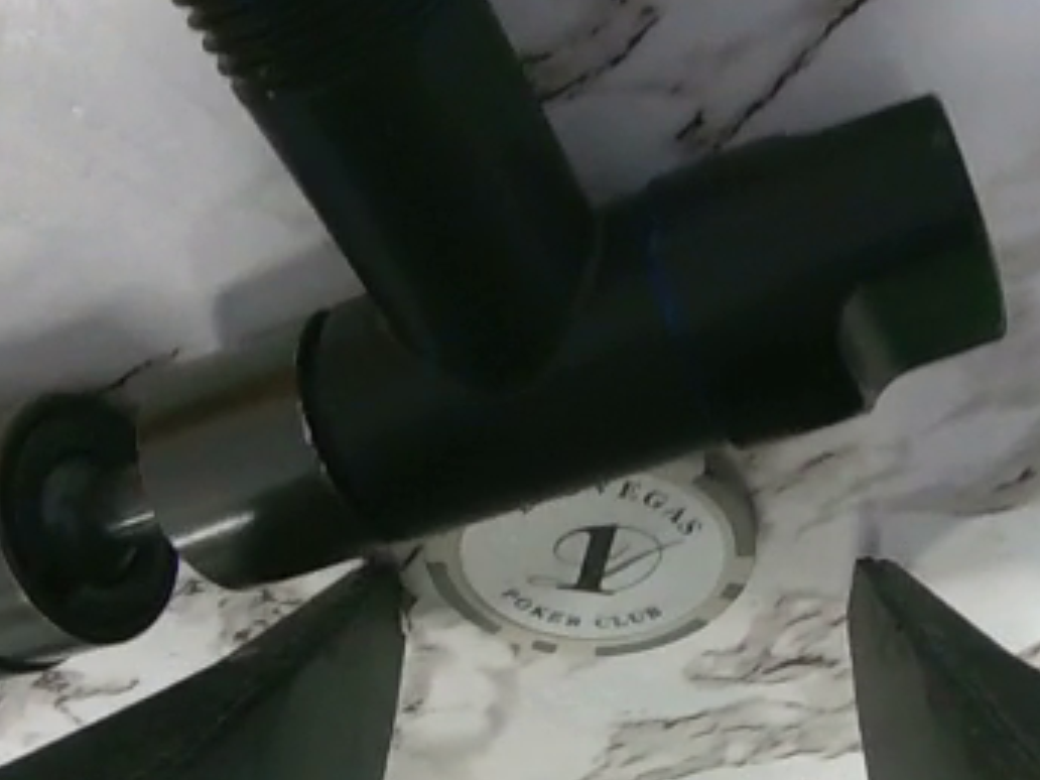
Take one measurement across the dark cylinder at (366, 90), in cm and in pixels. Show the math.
Real span ≈ 1.8 cm
Edge pixels: (277, 145), (494, 13)
Span in pixels = √((494 − 277)² + (145 − 13)²) = 254 px
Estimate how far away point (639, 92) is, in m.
0.105
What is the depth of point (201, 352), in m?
0.123
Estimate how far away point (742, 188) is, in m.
0.095
